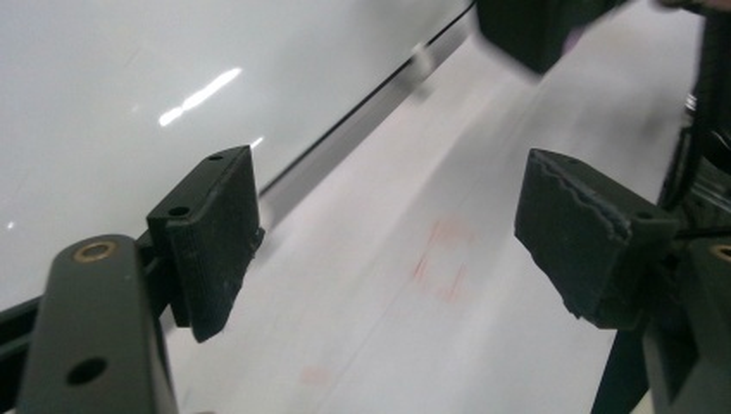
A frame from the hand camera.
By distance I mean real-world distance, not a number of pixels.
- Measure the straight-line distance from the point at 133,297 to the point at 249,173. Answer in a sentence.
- The estimated distance from the point at 249,173 to the point at 133,297 is 5.1 cm.
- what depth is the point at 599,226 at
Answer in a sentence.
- Seen from the camera, the point at 599,226 lies at a depth of 7.8 cm.
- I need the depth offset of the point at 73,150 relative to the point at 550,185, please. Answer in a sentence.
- The depth of the point at 73,150 minus the depth of the point at 550,185 comes out to 11.6 cm.
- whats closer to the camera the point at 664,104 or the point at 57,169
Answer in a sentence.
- Between the point at 664,104 and the point at 57,169, the one more in the foreground is the point at 57,169.
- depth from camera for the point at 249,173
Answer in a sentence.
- From where the picture was taken, the point at 249,173 is about 10.5 cm away.
